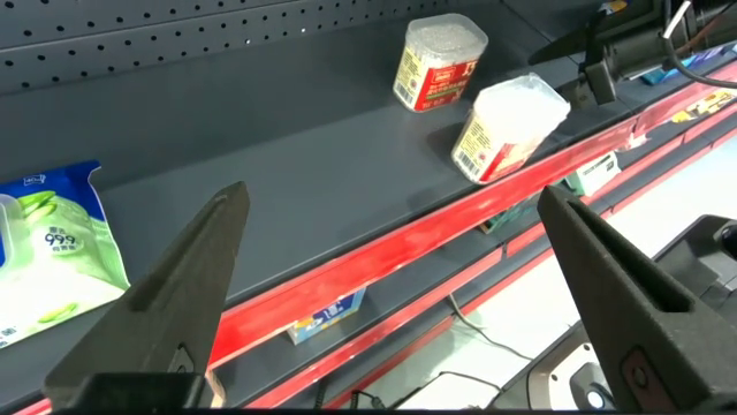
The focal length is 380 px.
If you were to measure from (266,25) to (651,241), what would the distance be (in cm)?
168.8

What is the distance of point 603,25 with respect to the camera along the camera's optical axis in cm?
41.8

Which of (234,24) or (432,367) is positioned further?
(432,367)

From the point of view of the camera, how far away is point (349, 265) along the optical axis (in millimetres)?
323

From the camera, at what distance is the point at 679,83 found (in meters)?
0.59

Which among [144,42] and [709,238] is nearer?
[144,42]

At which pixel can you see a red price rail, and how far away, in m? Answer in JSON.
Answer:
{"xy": [380, 259], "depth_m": 0.340}

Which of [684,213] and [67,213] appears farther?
[684,213]

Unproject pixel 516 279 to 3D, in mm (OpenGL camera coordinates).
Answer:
(542, -244, -1375)

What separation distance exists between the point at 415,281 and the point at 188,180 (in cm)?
53.0

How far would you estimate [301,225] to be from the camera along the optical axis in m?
0.33

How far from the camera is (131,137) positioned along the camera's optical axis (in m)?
0.35

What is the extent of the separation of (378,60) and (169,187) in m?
0.29

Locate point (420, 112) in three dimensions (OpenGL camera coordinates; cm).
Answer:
(6.2, 11.5, -43.8)

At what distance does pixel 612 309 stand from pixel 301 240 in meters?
0.26

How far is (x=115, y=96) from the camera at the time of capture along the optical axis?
14.94 inches

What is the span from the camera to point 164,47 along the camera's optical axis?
0.40m

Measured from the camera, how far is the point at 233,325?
28.1 cm
